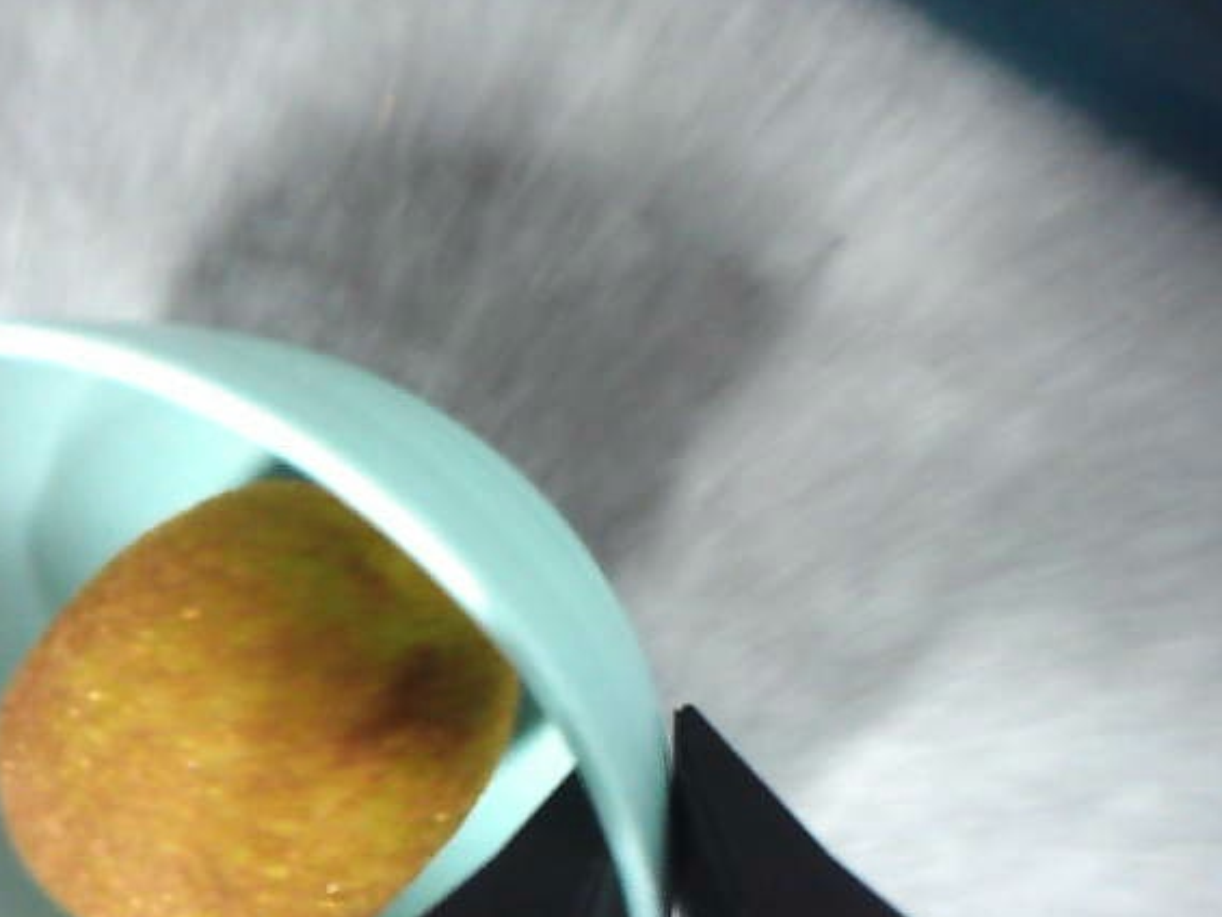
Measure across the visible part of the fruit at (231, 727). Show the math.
Actual span ~ 5.1 cm
Opposite edges: (88, 584), (395, 891)
Apparent span = sqrt((395 - 88)**2 + (891 - 584)**2) = 434 px
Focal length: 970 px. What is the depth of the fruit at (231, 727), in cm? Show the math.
Distance = focal length * actual span / apparent span = 970 * 5.1 / 434 = 11.4 cm
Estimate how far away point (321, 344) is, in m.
0.144
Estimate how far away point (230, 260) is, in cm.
14.2
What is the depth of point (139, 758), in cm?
10.9
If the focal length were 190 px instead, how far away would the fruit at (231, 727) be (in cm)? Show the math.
Distance = focal length * actual span / apparent span = 190 * 5.1 / 434 = 2.2 cm
